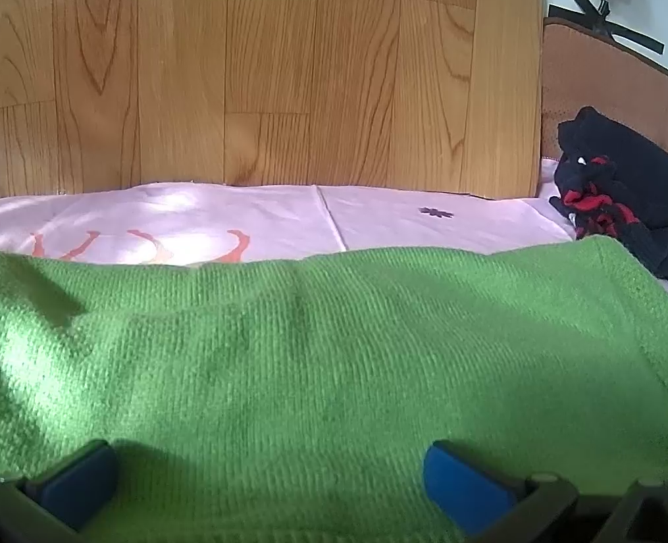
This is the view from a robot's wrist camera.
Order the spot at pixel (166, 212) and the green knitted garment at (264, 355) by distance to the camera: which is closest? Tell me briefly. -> The closer one is the green knitted garment at (264, 355).
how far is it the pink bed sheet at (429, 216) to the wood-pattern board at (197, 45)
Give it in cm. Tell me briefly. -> 27.5 cm or so.
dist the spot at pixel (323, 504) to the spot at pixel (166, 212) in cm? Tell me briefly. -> Close to 31.4 cm.
